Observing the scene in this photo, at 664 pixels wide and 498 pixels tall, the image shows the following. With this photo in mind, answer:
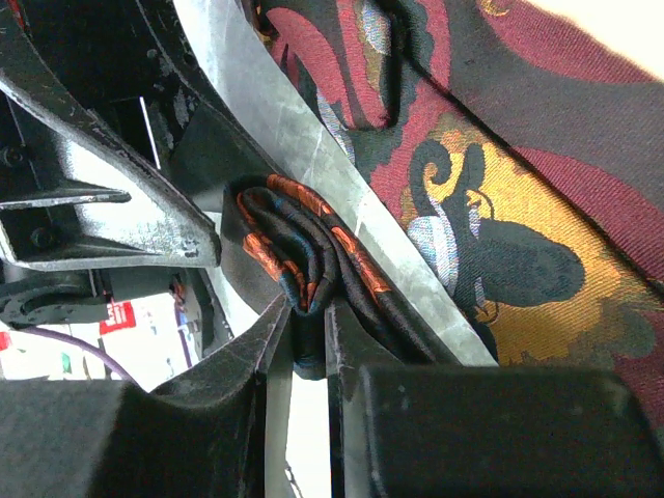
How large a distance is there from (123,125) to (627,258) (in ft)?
0.621

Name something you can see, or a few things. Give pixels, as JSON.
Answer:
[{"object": "maroon paisley tie", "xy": [525, 238]}]

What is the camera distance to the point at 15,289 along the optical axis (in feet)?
1.081

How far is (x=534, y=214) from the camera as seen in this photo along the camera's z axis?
0.081 metres

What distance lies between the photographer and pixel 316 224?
0.495 feet

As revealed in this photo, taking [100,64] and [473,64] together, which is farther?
[100,64]

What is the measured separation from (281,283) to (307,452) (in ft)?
0.423

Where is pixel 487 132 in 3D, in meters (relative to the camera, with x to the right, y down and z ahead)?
(0.031, -0.023, 0.090)

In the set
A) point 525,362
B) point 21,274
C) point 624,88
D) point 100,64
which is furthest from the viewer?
point 21,274

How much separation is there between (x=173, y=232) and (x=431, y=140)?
87 mm

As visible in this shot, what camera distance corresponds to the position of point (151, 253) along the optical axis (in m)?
0.151

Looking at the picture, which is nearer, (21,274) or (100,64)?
(100,64)

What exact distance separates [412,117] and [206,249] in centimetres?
7.5

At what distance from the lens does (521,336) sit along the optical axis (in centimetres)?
8.8

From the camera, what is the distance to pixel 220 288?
12.94 inches

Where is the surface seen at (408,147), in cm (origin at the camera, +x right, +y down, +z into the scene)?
(1.8, -2.4, 10.7)

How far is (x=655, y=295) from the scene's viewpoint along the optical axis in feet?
0.219

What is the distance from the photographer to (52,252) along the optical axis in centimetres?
16.2
